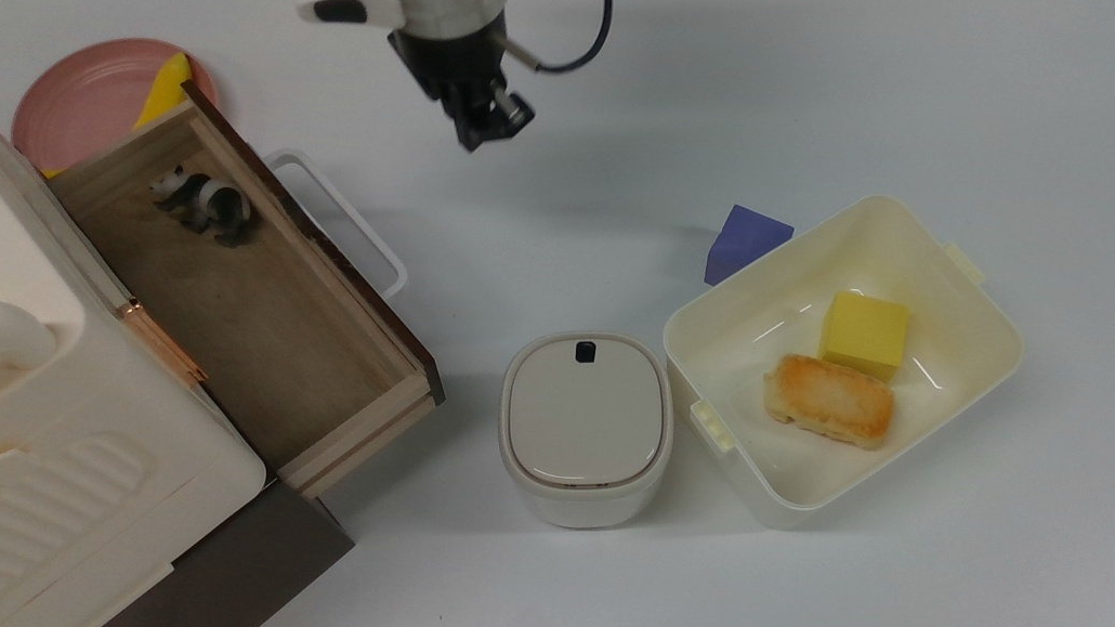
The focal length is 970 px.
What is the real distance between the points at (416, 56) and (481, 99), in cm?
6.0
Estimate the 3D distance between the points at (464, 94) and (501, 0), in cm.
10.5
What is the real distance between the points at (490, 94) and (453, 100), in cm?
4.4
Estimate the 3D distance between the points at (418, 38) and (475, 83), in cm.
6.3
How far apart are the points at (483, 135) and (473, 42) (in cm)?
11.4
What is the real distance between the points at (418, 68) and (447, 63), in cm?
2.6
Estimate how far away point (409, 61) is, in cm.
64.1
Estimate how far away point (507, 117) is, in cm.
68.4
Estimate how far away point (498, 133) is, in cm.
69.7
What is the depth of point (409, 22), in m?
0.584
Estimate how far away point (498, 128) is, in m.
0.691
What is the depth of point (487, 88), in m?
0.670
